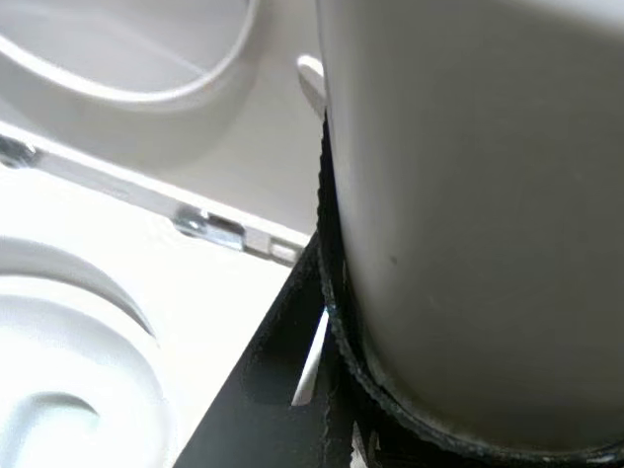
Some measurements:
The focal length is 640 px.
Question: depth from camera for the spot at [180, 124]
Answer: 44.3 cm

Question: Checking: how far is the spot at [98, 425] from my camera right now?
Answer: 59.6 cm

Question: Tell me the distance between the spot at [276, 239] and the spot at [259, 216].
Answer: 2.2 cm

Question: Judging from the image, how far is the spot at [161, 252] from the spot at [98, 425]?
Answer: 19.5 cm

